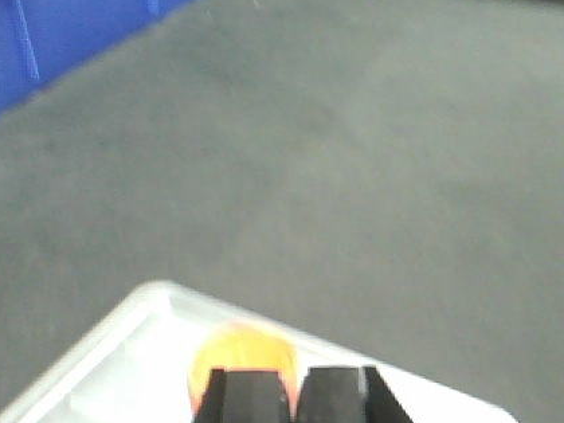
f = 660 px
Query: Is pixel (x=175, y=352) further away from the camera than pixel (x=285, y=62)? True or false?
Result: false
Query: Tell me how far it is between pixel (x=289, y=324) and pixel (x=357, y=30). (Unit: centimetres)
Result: ~47.8 centimetres
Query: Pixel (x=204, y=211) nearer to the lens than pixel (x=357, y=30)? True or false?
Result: true
